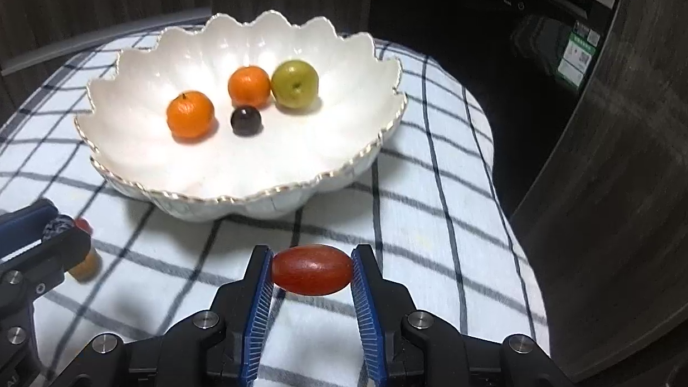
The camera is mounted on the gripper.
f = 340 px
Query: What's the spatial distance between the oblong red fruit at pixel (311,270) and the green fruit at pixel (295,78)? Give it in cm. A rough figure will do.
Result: 23 cm.
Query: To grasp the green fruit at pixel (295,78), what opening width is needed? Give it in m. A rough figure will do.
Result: 0.05 m.
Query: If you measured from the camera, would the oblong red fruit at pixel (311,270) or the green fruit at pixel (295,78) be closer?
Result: The oblong red fruit.
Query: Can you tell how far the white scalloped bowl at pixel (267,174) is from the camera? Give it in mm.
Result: 275 mm.
